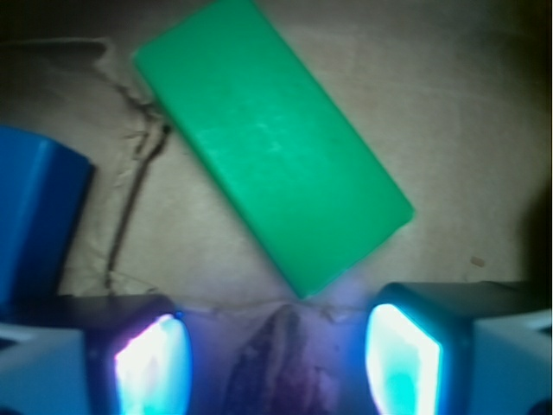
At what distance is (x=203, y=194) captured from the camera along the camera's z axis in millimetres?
69

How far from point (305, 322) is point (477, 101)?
77mm

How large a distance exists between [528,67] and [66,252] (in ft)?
0.448

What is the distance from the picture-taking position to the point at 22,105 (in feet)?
0.220

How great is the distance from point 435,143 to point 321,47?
0.131 ft

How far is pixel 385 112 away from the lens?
7.5cm

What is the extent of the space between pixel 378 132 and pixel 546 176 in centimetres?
5.4

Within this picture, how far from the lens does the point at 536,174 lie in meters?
0.074

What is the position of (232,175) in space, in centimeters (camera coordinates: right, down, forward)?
(-0.6, -0.7, 5.6)

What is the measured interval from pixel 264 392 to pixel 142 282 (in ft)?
0.125

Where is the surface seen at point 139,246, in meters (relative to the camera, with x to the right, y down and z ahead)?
(-0.029, 0.008, 0.066)

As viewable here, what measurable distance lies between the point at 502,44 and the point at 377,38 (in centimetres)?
3.9

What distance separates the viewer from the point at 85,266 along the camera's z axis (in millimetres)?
63

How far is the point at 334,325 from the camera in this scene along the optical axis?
0.067 metres

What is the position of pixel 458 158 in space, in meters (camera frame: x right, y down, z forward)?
(0.053, -0.014, 0.074)

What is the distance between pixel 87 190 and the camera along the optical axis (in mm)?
66

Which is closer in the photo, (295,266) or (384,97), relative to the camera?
(295,266)

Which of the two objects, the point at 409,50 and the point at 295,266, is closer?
the point at 295,266

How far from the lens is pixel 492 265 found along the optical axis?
71 millimetres

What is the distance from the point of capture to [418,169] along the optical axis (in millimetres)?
73
